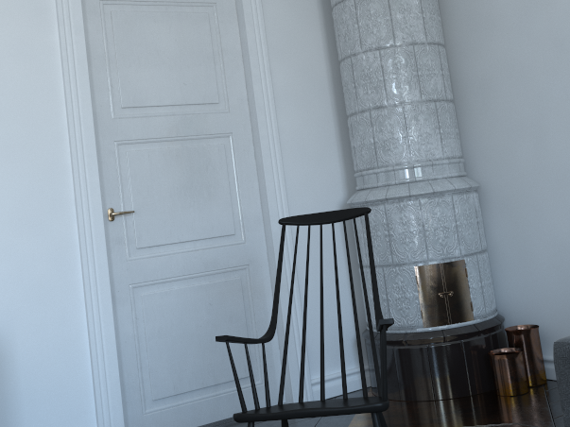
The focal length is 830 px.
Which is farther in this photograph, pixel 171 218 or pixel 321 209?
pixel 321 209

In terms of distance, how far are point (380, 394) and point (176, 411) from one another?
5.10 ft

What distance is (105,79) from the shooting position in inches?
165

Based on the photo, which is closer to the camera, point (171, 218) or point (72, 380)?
point (72, 380)

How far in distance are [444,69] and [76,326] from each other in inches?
91.4

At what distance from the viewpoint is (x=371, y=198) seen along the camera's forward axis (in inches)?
173

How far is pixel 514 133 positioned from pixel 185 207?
1.78 metres

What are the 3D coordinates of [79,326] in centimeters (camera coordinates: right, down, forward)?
(-96, 52, 401)

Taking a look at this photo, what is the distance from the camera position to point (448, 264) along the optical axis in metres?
4.32

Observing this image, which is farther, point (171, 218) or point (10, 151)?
point (171, 218)

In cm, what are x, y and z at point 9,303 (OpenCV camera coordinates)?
(-124, 40, 385)

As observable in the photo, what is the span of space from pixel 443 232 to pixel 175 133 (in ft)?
4.88

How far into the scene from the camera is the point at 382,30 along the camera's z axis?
4.37 meters

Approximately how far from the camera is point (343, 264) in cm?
481

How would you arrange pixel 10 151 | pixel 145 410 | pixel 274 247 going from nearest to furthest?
pixel 10 151, pixel 145 410, pixel 274 247

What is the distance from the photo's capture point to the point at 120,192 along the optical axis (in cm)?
421

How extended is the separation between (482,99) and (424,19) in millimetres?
556

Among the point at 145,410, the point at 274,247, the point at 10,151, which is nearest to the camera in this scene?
the point at 10,151

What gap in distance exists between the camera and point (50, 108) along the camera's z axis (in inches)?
157

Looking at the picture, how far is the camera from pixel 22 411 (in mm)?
3859

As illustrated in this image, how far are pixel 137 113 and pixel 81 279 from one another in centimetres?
88

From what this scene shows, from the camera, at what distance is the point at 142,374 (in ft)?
13.8

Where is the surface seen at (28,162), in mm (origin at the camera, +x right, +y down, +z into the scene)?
(-1204, -239, 3926)
